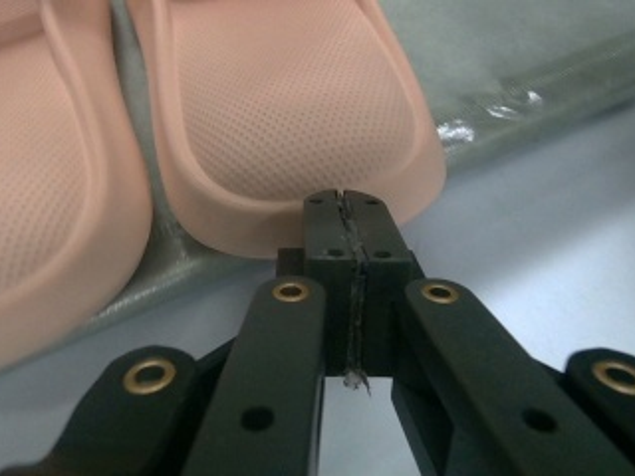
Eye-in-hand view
Measured from the camera, the pink slipper at column 288, row 110 is 128 millimetres away.
Along the optical axis, point column 612, row 300 is offset behind point column 324, row 213 by 38 millimetres.
Of point column 302, row 356 and point column 393, row 310, the one sitting further away is point column 393, row 310.
The distance separating point column 328, row 237 and the pink slipper at column 288, row 110 is roughly 56 millimetres.
Point column 276, row 177 sits deeper in the scene than point column 328, row 237, by 30 millimetres.
Point column 254, row 24 sits 156 millimetres from the camera.
